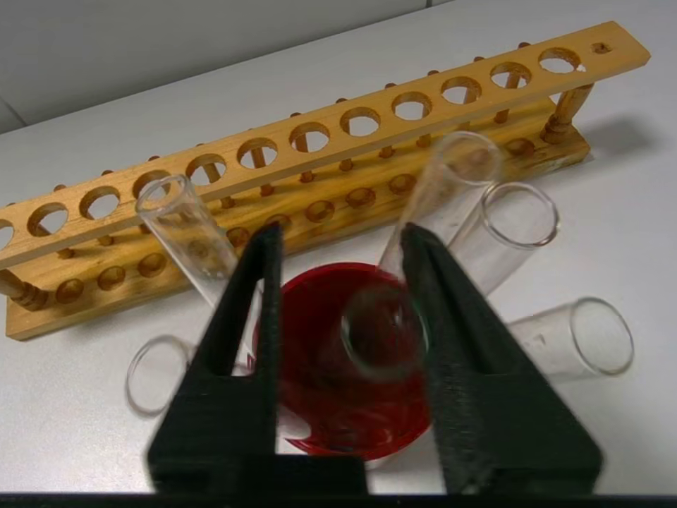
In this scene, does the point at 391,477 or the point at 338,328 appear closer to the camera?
the point at 338,328

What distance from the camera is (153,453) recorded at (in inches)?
2.61

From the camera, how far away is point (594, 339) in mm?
276

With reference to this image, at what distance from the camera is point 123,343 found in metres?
0.289

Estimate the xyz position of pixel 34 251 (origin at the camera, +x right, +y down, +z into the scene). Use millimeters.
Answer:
(-159, -1, 225)

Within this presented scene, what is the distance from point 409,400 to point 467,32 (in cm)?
36.8

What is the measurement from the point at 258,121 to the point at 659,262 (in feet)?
0.999

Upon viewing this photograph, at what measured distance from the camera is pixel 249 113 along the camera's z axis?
0.387m

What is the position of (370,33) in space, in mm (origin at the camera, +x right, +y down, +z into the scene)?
(30, -210, 435)

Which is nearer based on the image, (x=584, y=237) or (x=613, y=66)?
(x=613, y=66)

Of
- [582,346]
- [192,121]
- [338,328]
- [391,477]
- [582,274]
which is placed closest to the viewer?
[338,328]

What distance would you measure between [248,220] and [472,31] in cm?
28.4

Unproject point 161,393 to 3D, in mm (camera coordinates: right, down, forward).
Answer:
(-109, 86, 272)

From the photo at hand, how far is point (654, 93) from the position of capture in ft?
1.223

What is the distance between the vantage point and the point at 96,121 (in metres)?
0.396

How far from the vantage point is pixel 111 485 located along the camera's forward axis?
0.810 feet

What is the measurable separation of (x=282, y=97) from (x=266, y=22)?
0.081 metres

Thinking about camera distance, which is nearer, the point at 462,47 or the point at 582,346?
the point at 582,346

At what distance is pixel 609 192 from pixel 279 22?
0.311 meters

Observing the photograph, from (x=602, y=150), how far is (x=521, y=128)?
0.064 meters

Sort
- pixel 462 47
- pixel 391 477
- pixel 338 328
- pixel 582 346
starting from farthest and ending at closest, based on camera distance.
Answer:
1. pixel 462 47
2. pixel 582 346
3. pixel 391 477
4. pixel 338 328

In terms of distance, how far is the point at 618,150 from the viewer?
346mm

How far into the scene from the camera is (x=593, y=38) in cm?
27.6
